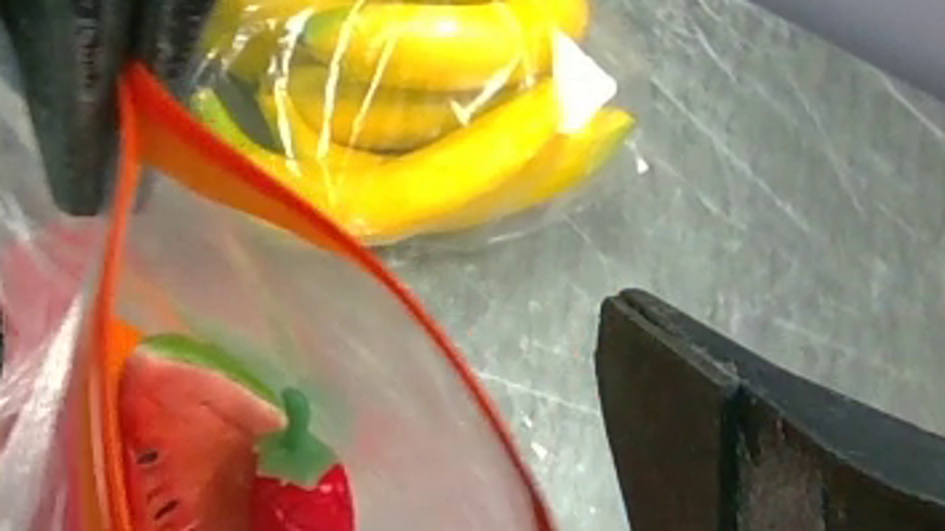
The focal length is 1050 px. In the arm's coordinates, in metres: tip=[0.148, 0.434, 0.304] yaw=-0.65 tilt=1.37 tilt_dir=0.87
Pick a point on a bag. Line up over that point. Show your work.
Bag: at (404, 68)
Spot straight below the gripper: (247, 405)
Gap right in the picture ≈ 0.081 m
Gap up in the picture ≈ 0.183 m
Picture right, in the arm's axes = (cos(yaw), sin(yaw)) = (cos(-0.65), sin(-0.65)) = (0.796, -0.605)
Picture up, in the arm's axes = (-sin(yaw), cos(yaw)) = (0.605, 0.796)
Move = gap right × picture right + gap up × picture up = 0.081 × (0.796, -0.605) + 0.183 × (0.605, 0.796) = (0.175, 0.097) m
New position = tip + move = (0.148, 0.434) + (0.175, 0.097) = (0.323, 0.531) m
Length of the move = √(0.175² + 0.097²) = 0.200 m
Already lined up (within 0.02 m)? 0.200 ≥ 0.02, so no
